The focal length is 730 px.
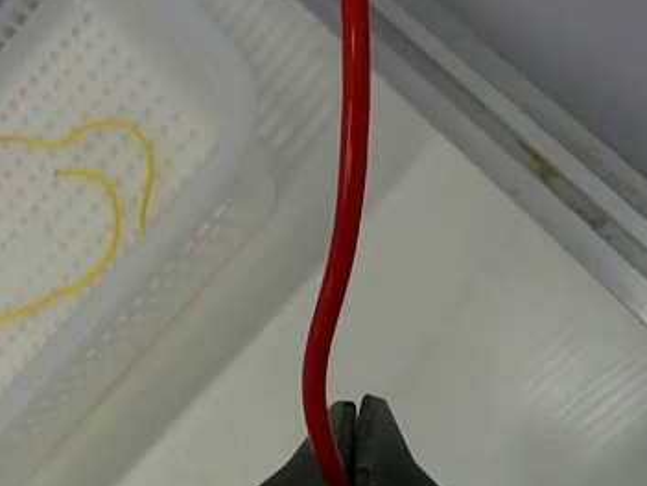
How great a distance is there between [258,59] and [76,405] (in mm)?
197

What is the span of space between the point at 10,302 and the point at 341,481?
0.36 meters

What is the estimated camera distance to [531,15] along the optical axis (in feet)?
0.97

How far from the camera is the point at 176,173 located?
391 millimetres

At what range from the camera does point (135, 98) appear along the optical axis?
41.2 centimetres

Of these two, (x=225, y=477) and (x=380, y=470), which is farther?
(x=225, y=477)

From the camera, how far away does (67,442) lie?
1.253 feet

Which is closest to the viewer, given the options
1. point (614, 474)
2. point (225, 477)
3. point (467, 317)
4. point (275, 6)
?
point (614, 474)

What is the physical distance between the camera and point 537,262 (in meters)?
0.31

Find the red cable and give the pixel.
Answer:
(349, 151)

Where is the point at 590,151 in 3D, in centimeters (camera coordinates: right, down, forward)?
(12.0, -4.1, 32.4)

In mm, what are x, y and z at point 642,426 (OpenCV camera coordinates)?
(129, 74, 280)

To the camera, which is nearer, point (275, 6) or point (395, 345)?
point (395, 345)

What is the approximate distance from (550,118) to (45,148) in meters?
0.28

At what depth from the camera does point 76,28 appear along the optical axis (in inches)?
17.26

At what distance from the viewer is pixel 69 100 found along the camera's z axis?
1.407 ft

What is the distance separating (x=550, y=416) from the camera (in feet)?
0.97

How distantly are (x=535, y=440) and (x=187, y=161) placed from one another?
0.733 feet
